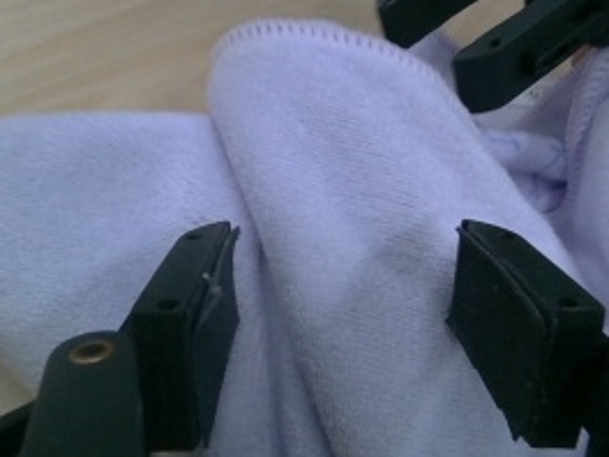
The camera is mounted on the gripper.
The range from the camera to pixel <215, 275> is 3.4 inches.
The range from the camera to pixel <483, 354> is 3.5 inches.
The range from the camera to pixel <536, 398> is 2.9 inches.
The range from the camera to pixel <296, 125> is 4.8 inches.
